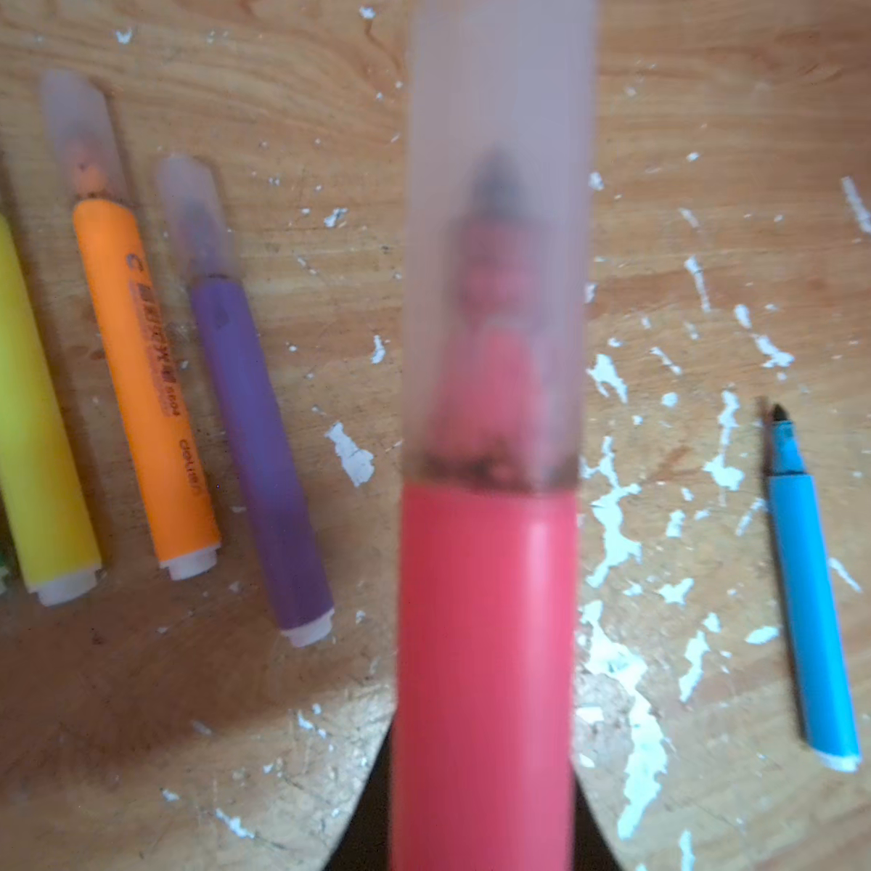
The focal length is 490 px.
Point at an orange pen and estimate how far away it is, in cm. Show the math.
Pixel: (175, 494)
Opposite edges: (65, 71), (195, 574)
Size in the image = √((195 − 65)² + (574 − 71)²) = 520 px
Real size ≈ 14.3 cm
Depth = focal length × real size / size in the image = 490 × 14.3 / 520 = 13.5 cm
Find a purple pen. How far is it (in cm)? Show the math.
Pixel: (276, 506)
Opposite edges: (177, 155), (313, 642)
Size in the image = √((313 − 177)² + (642 − 155)²) = 506 px
Real size ≈ 13.6 cm
Depth = focal length × real size / size in the image = 490 × 13.6 / 506 = 13.2 cm
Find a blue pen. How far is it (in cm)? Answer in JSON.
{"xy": [814, 627], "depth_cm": 17.8}
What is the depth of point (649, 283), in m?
0.193
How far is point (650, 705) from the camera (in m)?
0.170
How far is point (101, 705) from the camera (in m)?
0.130
